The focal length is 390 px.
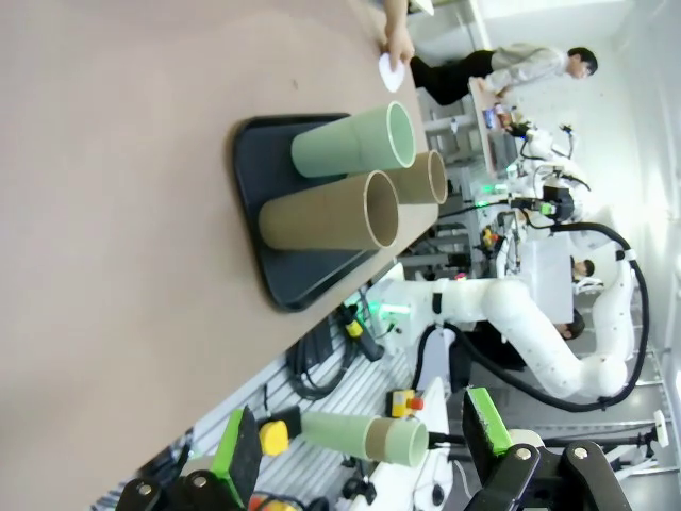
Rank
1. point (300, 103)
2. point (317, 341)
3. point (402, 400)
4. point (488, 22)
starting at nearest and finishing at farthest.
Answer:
point (300, 103), point (317, 341), point (402, 400), point (488, 22)

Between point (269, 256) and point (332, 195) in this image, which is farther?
point (269, 256)

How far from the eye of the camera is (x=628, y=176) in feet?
12.706

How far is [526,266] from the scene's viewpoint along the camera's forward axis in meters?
2.314

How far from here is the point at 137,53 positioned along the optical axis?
1.066ft

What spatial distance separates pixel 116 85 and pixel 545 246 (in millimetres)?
2476

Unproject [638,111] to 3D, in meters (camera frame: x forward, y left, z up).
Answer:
(3.422, -3.582, 1.810)

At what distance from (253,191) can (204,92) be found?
138 mm

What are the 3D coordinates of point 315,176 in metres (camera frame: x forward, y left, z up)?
(0.553, 0.038, 0.124)

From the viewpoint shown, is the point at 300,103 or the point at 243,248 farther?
the point at 300,103

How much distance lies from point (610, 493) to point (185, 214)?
0.408 meters

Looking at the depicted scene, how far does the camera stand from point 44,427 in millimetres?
235

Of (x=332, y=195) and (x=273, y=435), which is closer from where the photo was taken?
(x=332, y=195)

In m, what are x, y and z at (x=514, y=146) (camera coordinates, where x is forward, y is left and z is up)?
(2.235, -1.103, 0.735)

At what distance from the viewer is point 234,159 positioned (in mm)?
441

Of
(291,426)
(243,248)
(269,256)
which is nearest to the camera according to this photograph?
(243,248)

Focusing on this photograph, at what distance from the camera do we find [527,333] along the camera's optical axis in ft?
2.752

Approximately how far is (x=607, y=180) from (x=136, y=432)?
5.349 m

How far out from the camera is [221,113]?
0.430 meters

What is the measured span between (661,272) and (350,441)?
476.8 centimetres

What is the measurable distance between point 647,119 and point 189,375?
16.511 feet

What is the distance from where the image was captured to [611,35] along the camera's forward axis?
311.7cm

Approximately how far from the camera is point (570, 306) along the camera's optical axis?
2.108 metres
